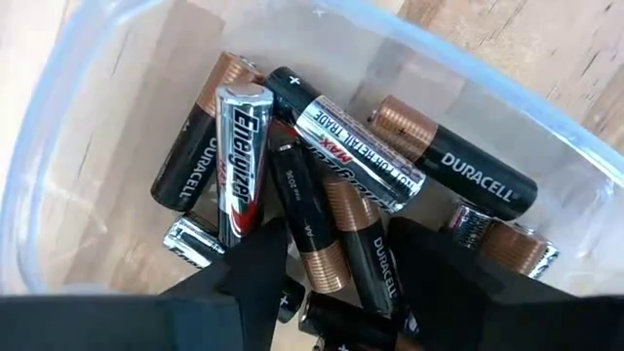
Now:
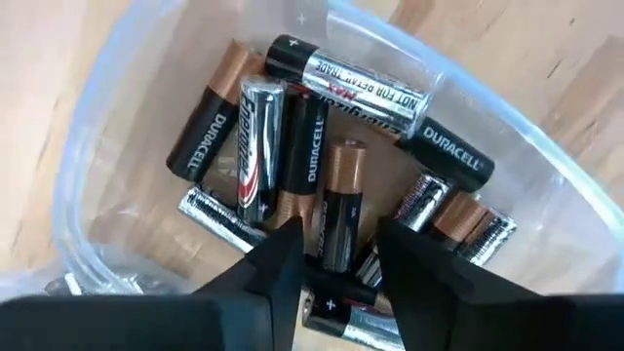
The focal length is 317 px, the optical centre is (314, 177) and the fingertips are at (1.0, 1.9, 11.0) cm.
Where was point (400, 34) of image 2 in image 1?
[411, 29]
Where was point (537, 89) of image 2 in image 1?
[572, 89]
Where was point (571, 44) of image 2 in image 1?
[608, 36]
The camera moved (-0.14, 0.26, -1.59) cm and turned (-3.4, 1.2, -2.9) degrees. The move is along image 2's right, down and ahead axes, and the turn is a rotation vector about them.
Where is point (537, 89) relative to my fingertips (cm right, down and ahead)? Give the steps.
Match in image 1: (572, 89)
Lens distortion: small
With the camera's turn undone = (572, 89) rotated by (3.4, -1.2, 2.9) degrees = (570, 83)
Parallax in x = 570 − 537 = 33 px
Pixels from centre = 570 − 314 = 256 px
Depth = (focal length × move right − pixels from centre × move ahead) ÷ parallax = (317 × (-0.14) − 256 × (-1.59)) ÷ 33 = (-44.38 − (-407.04)) ÷ 33 = 362.66 ÷ 33 = 11.0 cm
Right of the camera ≈ 7.9 cm
Down from the camera ≈ -3.1 cm
Offset = (right, down, depth) − fingertips = (7.9, -3.1, 11.0) − (1.0, 1.9, 11.0) = (6.9, -5.0, 0.0) cm
Between the fingers? no
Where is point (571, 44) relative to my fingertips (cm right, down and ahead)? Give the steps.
Match in image 1: (608, 36)
Lens distortion: small
With the camera's turn undone = (608, 36) rotated by (3.4, -1.2, 2.9) degrees = (611, 31)
Parallax in x = 611 − 571 = 40 px
Pixels from centre = 611 − 314 = 297 px
Depth = (focal length × move right − pixels from centre × move ahead) ÷ parallax = (317 × (-0.14) − 297 × (-1.59)) ÷ 40 = (-44.38 − (-472.23)) ÷ 40 = 427.85 ÷ 40 = 10.7 cm
Right of the camera ≈ 8.8 cm
Down from the camera ≈ -4.6 cm
Offset = (right, down, depth) − fingertips = (8.8, -4.6, 10.7) − (1.0, 1.9, 11.0) = (7.8, -6.5, -0.3) cm
Between the fingers? no
